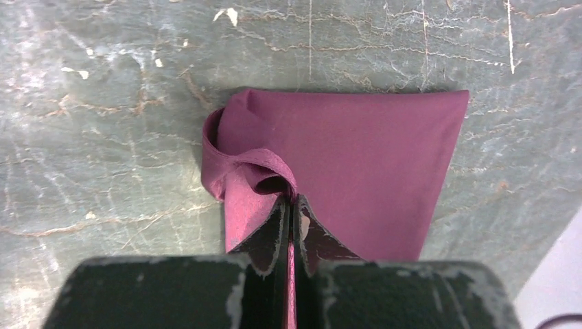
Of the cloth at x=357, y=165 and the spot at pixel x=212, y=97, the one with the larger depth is the cloth at x=357, y=165.
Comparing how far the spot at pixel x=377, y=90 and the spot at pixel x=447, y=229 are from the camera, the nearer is the spot at pixel x=377, y=90.
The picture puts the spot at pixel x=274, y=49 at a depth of 16.0 cm.
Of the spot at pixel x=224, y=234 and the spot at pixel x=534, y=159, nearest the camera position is the spot at pixel x=224, y=234.
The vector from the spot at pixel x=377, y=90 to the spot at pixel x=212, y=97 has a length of 10.9 cm.
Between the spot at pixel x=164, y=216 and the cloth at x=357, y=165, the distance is 13.4 cm.
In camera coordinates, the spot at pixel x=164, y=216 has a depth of 17.6 cm.
